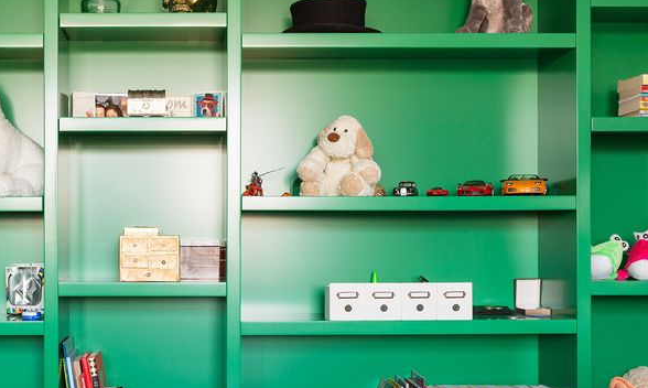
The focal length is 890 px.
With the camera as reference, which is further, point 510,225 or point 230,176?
point 510,225

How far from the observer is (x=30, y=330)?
7.42 ft

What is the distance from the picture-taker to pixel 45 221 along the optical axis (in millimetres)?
2267

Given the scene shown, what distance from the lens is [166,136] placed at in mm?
2613

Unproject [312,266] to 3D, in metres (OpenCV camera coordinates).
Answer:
(-0.04, 0.22, 2.71)

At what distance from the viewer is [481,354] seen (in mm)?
2786

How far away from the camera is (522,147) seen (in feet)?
9.21

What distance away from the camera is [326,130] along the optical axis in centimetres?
259

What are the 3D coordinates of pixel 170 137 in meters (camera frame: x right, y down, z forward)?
(-0.45, -0.17, 2.62)

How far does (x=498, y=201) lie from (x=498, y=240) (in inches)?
13.8

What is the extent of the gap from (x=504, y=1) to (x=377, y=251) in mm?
793

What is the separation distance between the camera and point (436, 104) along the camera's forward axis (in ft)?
9.12

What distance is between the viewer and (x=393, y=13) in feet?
9.14

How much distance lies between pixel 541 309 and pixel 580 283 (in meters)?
0.18

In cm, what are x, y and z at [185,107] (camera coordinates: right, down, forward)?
(-37, -24, 240)

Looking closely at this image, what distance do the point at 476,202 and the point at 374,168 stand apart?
0.30 meters

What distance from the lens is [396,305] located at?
2497 mm

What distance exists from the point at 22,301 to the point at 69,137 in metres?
0.52

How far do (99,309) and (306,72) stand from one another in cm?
94
